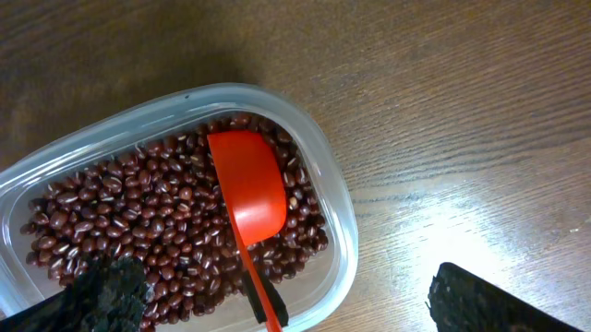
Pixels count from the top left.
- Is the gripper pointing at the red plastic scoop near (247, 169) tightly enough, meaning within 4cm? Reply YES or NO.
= YES
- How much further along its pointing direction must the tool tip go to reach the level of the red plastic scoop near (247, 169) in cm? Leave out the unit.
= 5.6
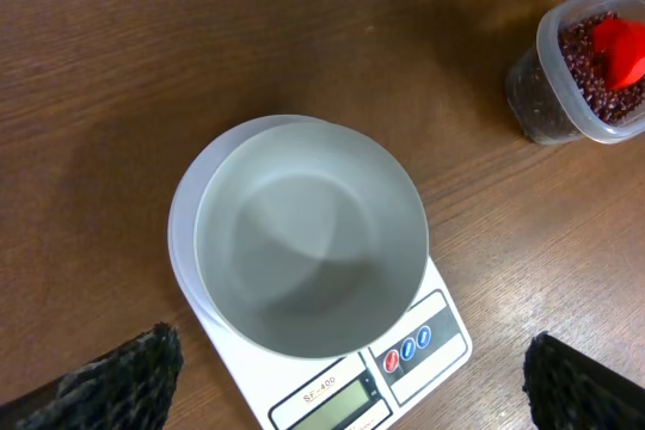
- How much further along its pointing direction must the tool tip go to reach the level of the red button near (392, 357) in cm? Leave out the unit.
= 12.4
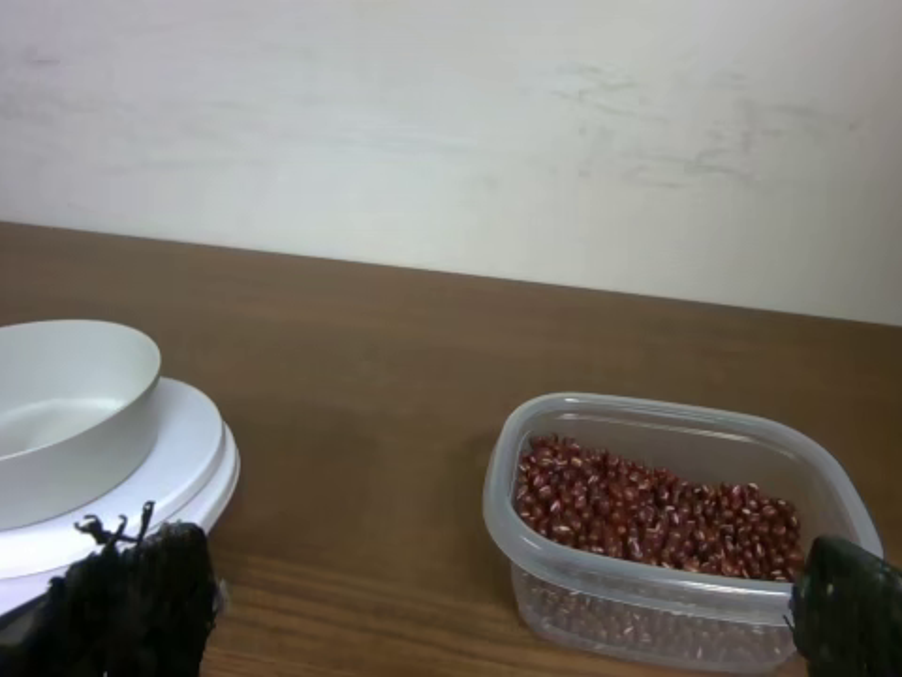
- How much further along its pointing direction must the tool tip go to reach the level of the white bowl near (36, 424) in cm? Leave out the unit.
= 19.5
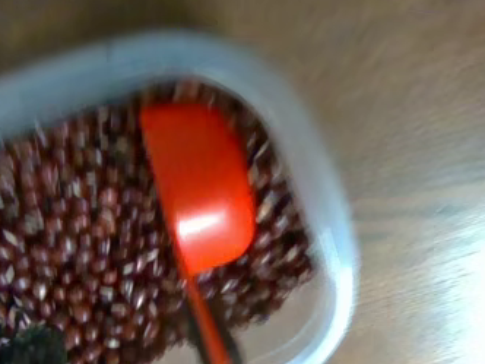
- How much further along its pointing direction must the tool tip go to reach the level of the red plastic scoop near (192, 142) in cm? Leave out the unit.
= 7.3
